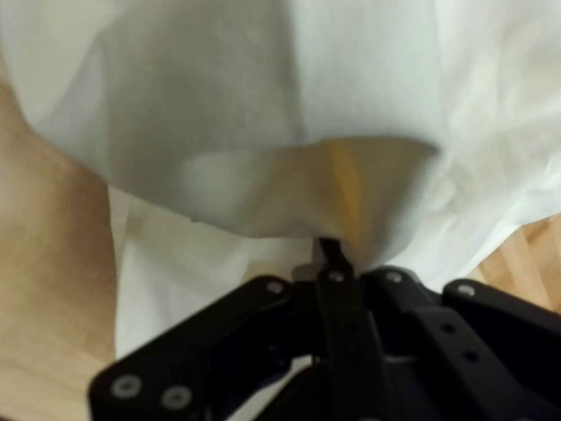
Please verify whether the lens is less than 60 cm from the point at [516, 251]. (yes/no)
yes
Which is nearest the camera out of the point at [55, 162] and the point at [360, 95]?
point at [360, 95]
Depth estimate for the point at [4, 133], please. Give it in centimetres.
19.9
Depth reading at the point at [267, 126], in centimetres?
15.0
